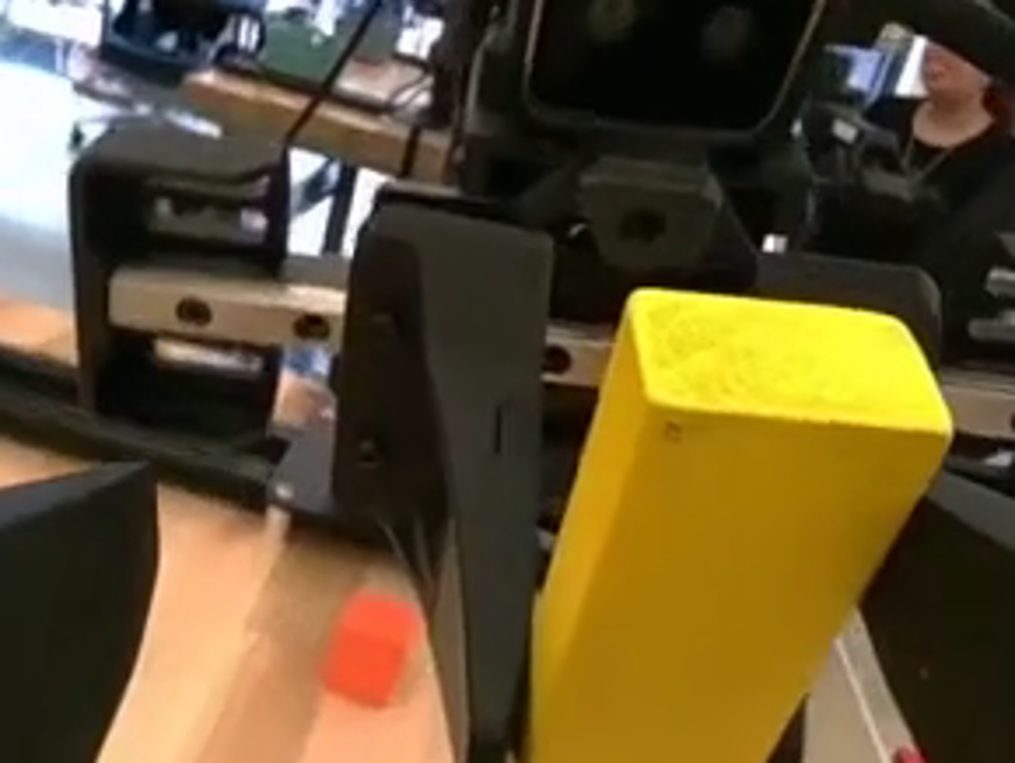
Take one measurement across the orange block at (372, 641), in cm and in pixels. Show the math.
Actual span ≈ 4.4 cm
Edge pixels: (354, 697), (387, 598)
Apparent span = sqrt((387 - 354)^2 + (697 - 598)^2) = 104 px
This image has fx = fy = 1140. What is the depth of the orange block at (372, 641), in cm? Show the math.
Distance from the camera = focal length * actual span / apparent span = 1140 * 4.4 / 104 = 48.2 cm
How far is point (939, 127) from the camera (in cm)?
193.6
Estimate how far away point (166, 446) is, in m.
0.606
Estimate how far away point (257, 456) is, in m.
0.627
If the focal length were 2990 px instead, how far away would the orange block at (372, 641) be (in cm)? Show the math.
Distance from the camera = focal length * actual span / apparent span = 2990 * 4.4 / 104 = 126.5 cm
